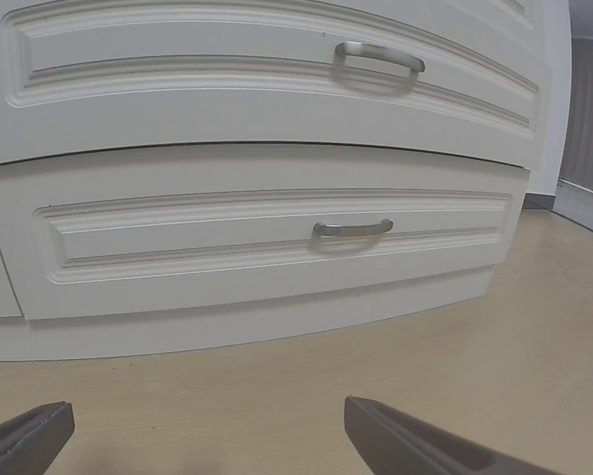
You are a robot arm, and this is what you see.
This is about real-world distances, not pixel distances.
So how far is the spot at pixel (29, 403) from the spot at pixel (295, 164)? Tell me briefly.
Around 40.7 centimeters, point to point.
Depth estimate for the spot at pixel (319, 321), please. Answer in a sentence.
That's 41.9 centimeters.
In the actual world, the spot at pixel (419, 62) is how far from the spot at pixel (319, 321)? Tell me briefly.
Roughly 34.2 centimeters.
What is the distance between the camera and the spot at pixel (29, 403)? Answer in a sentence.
It's 20.8 centimeters away.
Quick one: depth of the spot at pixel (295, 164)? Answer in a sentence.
That's 30.1 centimeters.
